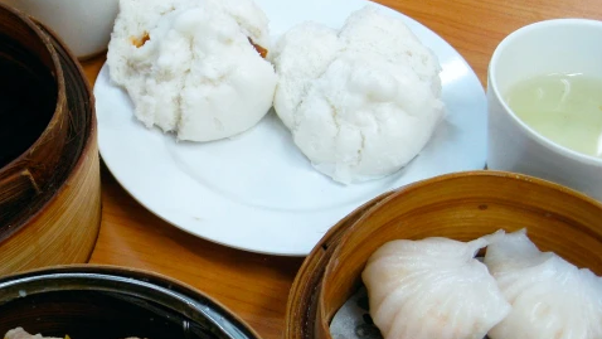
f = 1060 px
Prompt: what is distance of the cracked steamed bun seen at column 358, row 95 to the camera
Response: 0.444 m

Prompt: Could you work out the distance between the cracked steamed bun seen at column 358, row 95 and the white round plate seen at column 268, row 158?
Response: 0.049 m

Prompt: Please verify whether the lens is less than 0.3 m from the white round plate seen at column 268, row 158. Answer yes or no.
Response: No

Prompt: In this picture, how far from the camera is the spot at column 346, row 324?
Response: 0.407 m

